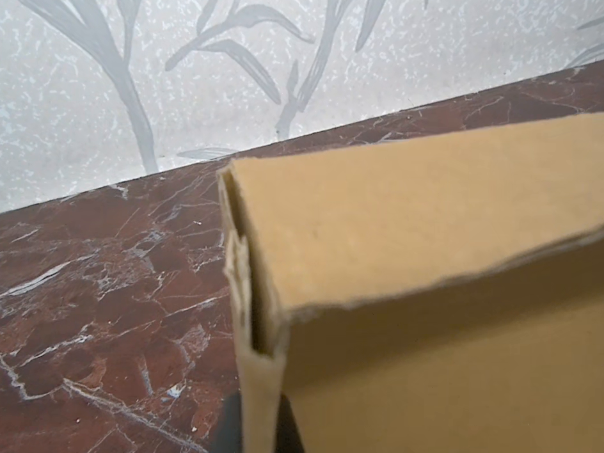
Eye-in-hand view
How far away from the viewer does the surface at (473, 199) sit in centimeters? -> Its depth is about 7.8 cm.
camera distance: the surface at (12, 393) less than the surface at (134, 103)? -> yep
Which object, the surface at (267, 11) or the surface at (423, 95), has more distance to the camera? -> It's the surface at (423, 95).
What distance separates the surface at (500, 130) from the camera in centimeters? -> The surface at (500, 130) sits about 9.8 cm away.
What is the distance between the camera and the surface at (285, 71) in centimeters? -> Looks like 61.4 cm.
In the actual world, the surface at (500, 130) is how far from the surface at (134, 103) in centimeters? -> Estimated: 57.4 cm.
